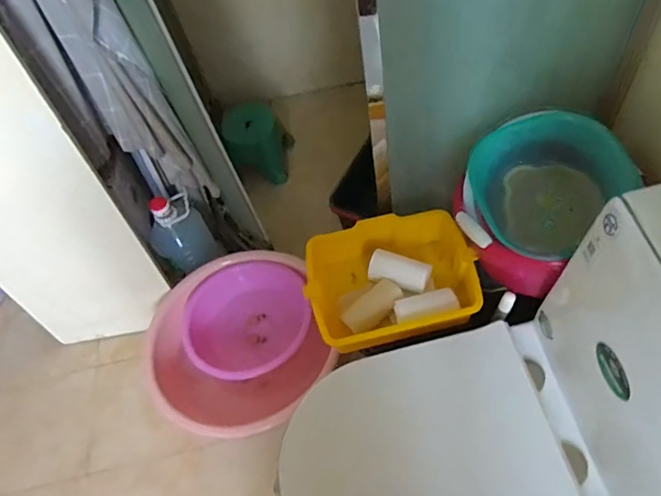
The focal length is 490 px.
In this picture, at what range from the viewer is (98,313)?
147.1cm

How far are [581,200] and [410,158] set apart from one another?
34.2cm

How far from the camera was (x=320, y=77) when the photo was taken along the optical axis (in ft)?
6.424

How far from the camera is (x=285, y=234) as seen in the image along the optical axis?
1627 millimetres

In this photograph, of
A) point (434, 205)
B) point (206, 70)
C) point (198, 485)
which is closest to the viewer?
point (434, 205)

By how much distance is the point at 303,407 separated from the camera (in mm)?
825

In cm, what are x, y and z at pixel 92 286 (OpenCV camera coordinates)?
(-65.2, 11.2, 144.2)

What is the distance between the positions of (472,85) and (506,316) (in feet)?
1.411

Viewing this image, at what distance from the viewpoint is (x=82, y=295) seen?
4.772ft

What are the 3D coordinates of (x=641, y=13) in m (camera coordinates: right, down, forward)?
(0.519, -0.390, 0.777)

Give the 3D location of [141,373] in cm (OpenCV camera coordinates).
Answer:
(-49.4, 33.7, 135.1)

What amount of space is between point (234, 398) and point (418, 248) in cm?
66.1

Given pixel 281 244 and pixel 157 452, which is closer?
pixel 157 452

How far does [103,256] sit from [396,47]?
0.998m

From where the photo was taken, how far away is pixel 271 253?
137.9cm

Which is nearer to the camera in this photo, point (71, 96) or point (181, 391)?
point (71, 96)

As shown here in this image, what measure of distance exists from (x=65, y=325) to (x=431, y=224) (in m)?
1.094

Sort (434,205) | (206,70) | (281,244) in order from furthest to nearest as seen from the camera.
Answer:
1. (206,70)
2. (281,244)
3. (434,205)

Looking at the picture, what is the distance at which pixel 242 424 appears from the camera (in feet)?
4.272

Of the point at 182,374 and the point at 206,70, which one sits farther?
the point at 206,70

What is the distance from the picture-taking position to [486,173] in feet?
2.929

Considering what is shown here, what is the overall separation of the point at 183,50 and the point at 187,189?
56.6 cm

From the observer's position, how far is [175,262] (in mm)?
1419
